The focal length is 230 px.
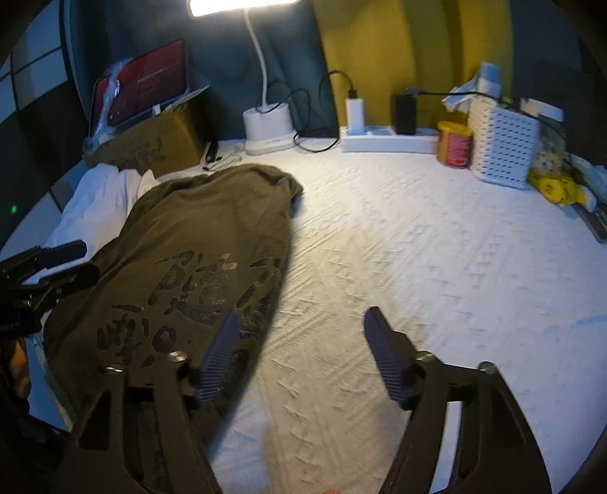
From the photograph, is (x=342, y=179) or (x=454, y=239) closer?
(x=454, y=239)

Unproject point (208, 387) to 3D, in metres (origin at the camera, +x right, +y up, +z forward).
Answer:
(-0.035, -0.052, 0.073)

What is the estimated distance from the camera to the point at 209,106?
1.369 ft

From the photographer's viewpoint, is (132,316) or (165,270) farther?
(165,270)

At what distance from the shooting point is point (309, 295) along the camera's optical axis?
0.590ft

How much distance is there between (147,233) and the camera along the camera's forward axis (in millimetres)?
240

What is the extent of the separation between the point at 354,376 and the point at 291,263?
0.109 m

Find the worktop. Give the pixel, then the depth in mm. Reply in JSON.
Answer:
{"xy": [436, 258], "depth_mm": 181}

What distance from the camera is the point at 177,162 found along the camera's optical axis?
0.393m

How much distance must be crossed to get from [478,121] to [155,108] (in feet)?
1.669

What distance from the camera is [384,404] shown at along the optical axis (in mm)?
113

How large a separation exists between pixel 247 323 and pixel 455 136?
34.4 centimetres

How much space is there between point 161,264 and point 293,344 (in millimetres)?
154

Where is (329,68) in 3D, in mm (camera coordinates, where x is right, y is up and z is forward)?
(49, 305, 312)

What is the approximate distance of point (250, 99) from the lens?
15.44 inches

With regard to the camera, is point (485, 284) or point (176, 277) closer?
point (485, 284)

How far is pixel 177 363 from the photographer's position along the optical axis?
0.068 metres

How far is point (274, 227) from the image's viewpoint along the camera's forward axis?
212 mm
